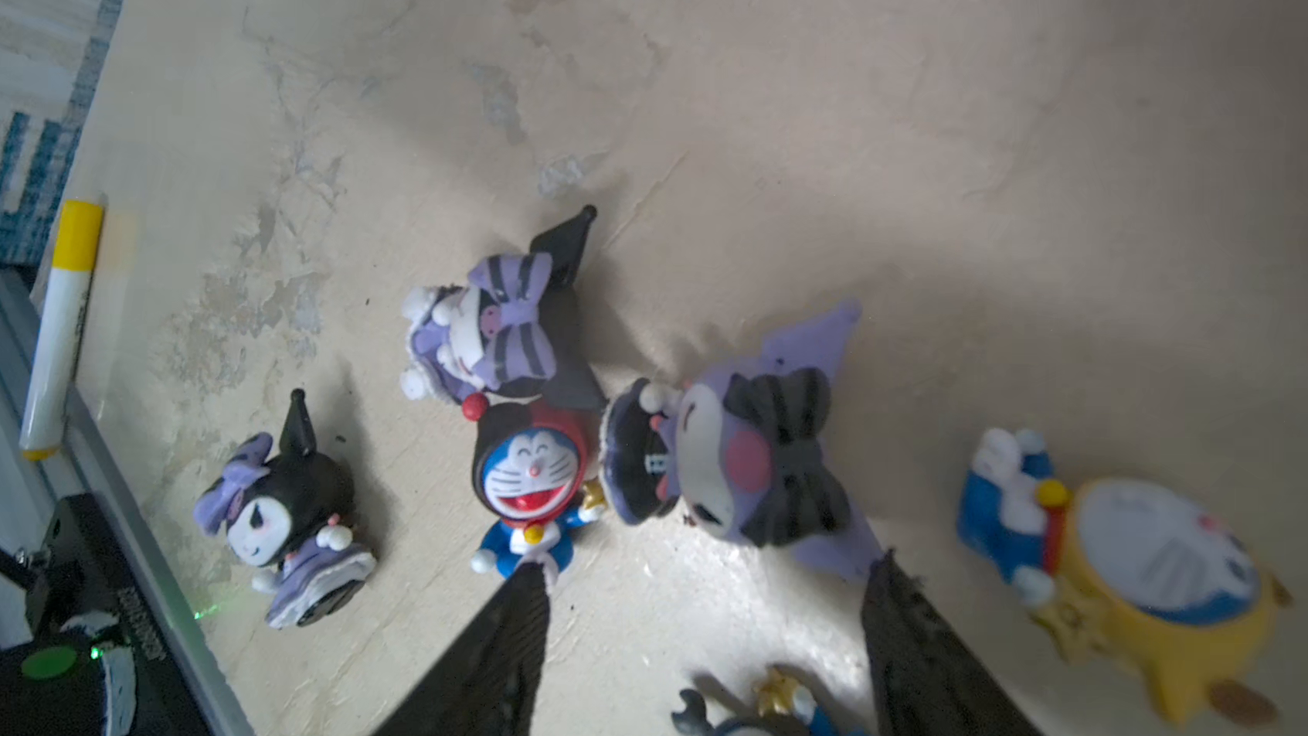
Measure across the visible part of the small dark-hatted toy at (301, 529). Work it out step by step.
True size ≈ 5.9 cm
Endpoints: (241, 445), (350, 598)
Apparent size = √((350 - 241)² + (598 - 445)²) = 188 px
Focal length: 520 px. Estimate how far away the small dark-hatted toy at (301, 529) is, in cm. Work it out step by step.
Depth = focal length · true size / apparent size = 520 · 5.9 / 188 = 16.3 cm
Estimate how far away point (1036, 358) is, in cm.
11.0
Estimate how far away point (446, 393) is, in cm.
14.5
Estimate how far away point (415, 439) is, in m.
0.18
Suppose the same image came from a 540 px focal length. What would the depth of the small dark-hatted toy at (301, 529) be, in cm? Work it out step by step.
Depth = focal length · true size / apparent size = 540 · 5.9 / 188 = 16.9 cm
